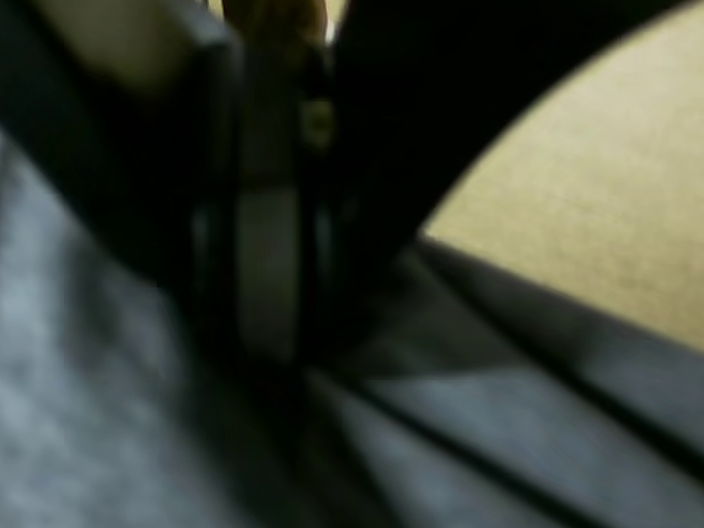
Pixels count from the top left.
**Find the depth of the spot at <651, 234>. In inches, please.**
37.8 inches

**Need depth of the spot at <539, 229> from the camera. In inches, please.**
38.2 inches

**Let me check the distance from the spot at <539, 229> to the spot at <645, 97>. In inches, please.**
9.2 inches

**What's the range from the camera to the spot at <530, 247> (inches)?**
37.8 inches

**Is the spot at <645, 97> out past 30 inches from the camera? (yes/no)**
yes

